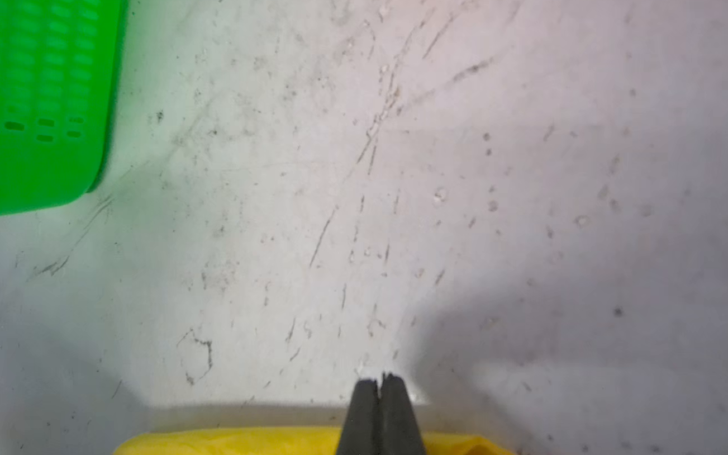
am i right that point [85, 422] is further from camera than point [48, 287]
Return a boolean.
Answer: false
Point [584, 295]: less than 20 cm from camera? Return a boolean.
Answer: true
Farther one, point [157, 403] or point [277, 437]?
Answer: point [157, 403]
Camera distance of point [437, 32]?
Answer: 10.1 cm
